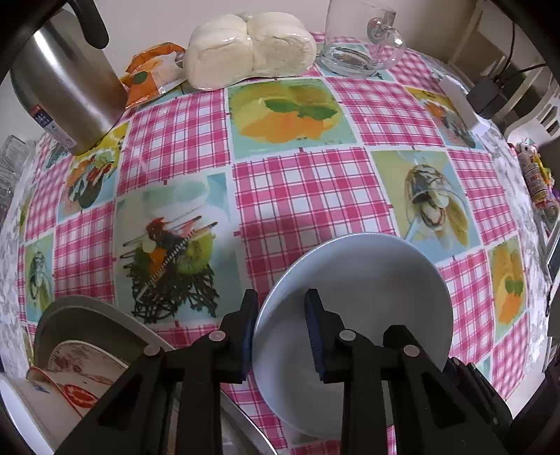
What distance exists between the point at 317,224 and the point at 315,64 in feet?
0.755

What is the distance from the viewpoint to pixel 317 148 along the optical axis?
0.576 feet

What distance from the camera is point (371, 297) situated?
130 mm

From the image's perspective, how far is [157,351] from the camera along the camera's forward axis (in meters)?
0.064

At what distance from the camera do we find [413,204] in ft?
0.542

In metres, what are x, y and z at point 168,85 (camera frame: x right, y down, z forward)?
(-0.134, -0.188, 0.184)

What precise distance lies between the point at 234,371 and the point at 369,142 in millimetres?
208

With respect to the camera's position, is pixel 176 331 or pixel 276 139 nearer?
pixel 176 331

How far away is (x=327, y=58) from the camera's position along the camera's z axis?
0.202 m

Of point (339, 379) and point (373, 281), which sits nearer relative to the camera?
point (339, 379)

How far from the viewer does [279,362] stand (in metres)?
0.105

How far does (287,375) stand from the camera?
0.106 m

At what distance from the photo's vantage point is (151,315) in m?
0.142

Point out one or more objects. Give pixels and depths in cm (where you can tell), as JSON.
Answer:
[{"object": "checked tablecloth", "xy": [304, 188], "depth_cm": 16.7}, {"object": "metal tray", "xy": [87, 311]}, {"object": "power strip", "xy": [459, 101]}, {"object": "pale white bowl", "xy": [367, 297], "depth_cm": 13.0}, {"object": "orange packet", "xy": [150, 69]}, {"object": "glass mug", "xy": [360, 46]}]

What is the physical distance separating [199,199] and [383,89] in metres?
0.264

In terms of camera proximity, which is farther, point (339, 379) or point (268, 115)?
point (268, 115)

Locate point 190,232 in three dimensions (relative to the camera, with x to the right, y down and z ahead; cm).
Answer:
(-6.9, -0.7, 15.8)

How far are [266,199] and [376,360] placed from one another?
134 mm
